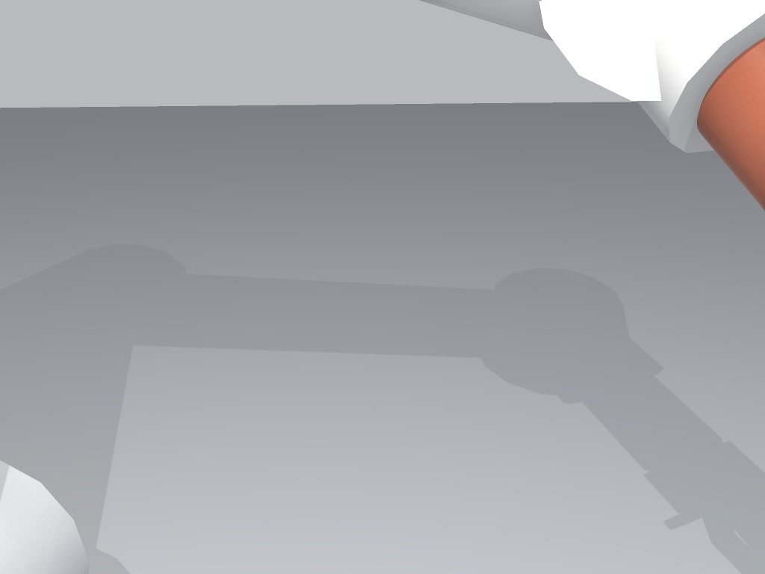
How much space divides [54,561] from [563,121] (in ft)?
10.479

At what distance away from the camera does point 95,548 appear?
0.580m

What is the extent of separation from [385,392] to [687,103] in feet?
1.840

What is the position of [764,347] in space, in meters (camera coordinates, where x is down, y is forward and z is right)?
(0.070, 0.938, 0.442)

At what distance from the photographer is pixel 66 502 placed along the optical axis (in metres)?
0.638

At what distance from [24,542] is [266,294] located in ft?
2.640

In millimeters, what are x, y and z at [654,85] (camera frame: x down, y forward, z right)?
(-77, 311, 104)

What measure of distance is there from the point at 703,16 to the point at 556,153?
2.211 metres

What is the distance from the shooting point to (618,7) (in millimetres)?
306

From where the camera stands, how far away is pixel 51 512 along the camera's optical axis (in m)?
0.363

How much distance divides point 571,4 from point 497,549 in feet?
1.301

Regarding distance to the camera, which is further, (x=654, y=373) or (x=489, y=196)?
(x=489, y=196)

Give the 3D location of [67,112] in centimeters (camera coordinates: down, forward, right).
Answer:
(-83.7, 389.1, -151.0)

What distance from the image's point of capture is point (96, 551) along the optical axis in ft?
1.894

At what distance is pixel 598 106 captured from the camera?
3.966 meters

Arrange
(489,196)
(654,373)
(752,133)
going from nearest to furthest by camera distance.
1. (752,133)
2. (654,373)
3. (489,196)

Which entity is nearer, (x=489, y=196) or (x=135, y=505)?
(x=135, y=505)

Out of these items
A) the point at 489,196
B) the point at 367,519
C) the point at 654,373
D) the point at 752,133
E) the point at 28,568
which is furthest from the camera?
the point at 489,196

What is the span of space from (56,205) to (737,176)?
1.677 metres

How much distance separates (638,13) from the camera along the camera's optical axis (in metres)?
0.305

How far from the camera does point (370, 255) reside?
134.2cm

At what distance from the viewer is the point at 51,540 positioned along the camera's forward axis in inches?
13.95

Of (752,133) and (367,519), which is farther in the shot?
(367,519)
